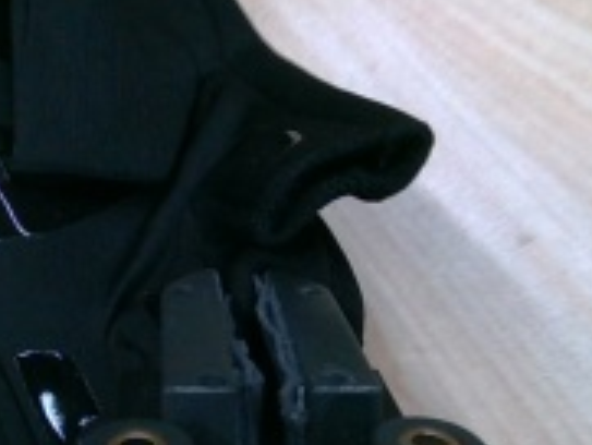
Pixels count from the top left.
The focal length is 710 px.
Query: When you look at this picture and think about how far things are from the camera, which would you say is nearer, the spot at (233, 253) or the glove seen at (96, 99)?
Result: The spot at (233, 253)
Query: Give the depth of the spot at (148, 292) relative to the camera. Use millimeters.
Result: Around 117 millimeters
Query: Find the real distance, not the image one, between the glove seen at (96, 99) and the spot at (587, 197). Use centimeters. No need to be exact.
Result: Around 10 centimeters
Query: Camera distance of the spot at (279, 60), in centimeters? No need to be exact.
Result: Around 16 centimeters
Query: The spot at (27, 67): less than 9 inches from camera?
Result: Yep
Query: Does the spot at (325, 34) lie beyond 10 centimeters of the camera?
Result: Yep
